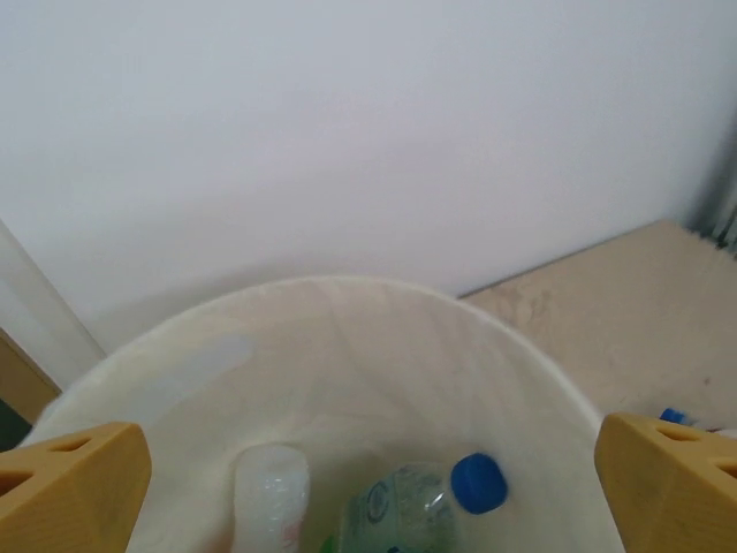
the blue cap at pixel (x=479, y=489) width across (cm): 3.2
depth reading for the blue cap at pixel (x=479, y=489) (cm): 26.8
